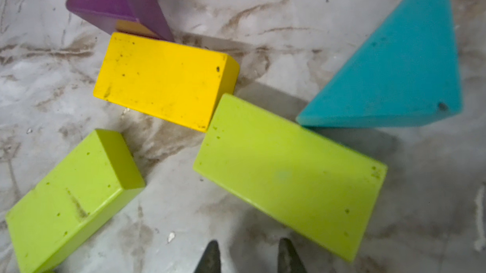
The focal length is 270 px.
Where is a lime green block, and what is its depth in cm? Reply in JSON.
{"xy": [303, 178], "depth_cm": 8.6}
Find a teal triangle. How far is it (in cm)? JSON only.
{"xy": [395, 86], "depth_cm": 7.0}
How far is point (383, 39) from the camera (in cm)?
7.3
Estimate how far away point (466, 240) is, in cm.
8.3
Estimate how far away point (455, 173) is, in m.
0.087
